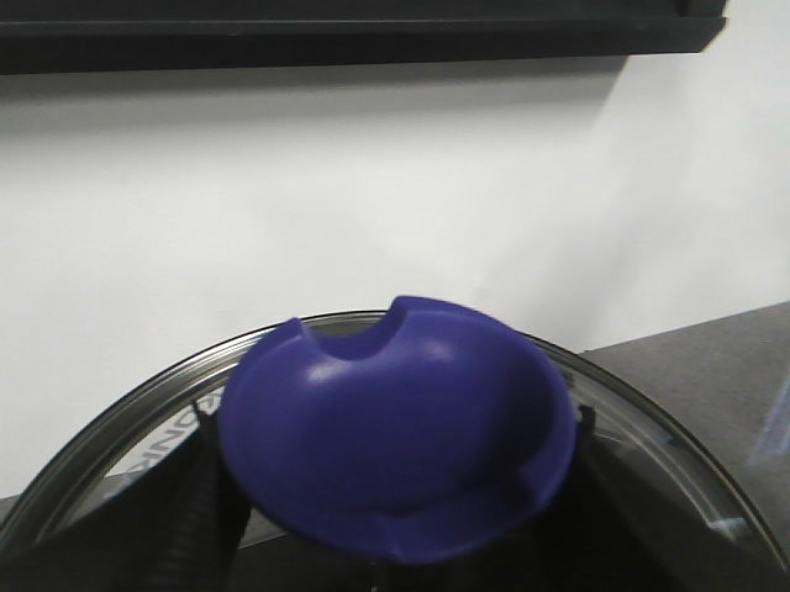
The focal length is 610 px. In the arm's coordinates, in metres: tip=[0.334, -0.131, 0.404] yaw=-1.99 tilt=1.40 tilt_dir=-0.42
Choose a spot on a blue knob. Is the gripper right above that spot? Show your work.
Blue knob: at (395, 426)
Where the gripper would land: (393, 444)
Gap right in the picture ~ 0.000 m
Gap up in the picture ~ -0.005 m (measured parallel to the ground, though from here the point appears above the landing spot)
Picture right, in the arm's axes = (cos(yaw), sin(yaw)) = (cos(-1.99), sin(-1.99)) = (-0.407, -0.913)
Picture up, in the arm's axes = (-sin(yaw), cos(yaw)) = (0.913, -0.407)
Move = gap right * picture right + gap up * picture up = 0.000 * (-0.407, -0.913) + (-0.005) * (0.913, -0.407) = (-0.005, 0.002) m
Goal = tip + move = (0.334, -0.131) + (-0.005, 0.002) = (0.329, -0.129) m
Length of the move = sqrt((-0.005)**2 + 0.002**2) = 0.005 m
Lined up (within 0.02 m)? 0.005 < 0.02, so yes
